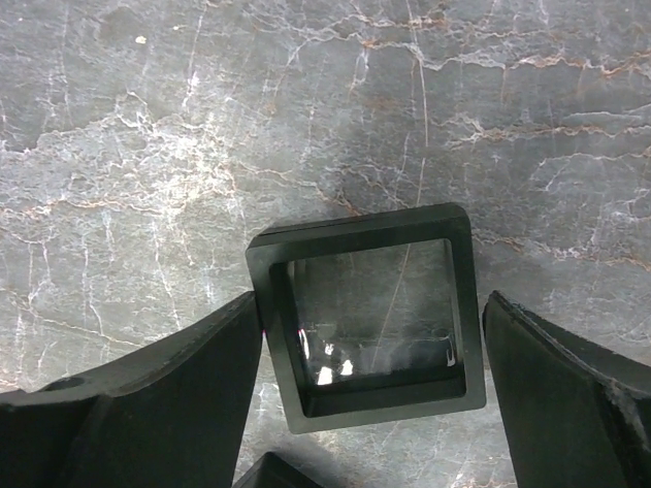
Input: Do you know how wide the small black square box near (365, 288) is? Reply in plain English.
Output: The small black square box near (365, 288) has a width of 3 in.
